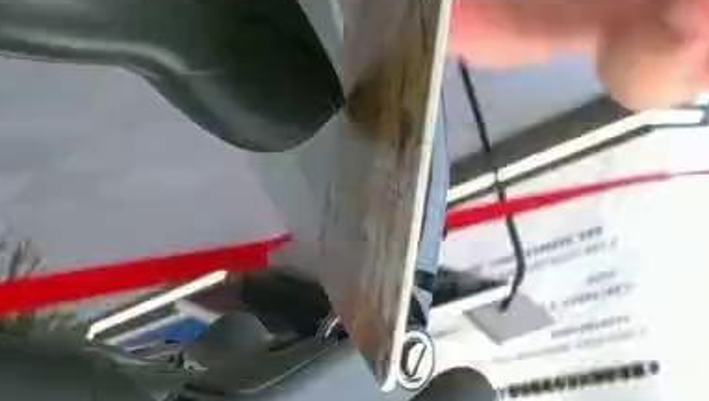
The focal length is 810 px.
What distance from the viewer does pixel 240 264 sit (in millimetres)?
1411

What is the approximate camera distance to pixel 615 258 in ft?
16.808

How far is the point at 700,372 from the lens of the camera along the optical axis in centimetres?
481.3

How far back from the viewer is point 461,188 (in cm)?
573.7

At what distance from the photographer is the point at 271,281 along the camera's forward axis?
133.0cm

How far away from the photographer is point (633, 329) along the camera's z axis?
16.584 ft

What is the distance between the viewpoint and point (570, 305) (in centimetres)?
532.1

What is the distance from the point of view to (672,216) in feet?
16.146

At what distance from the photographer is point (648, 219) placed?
4999 mm
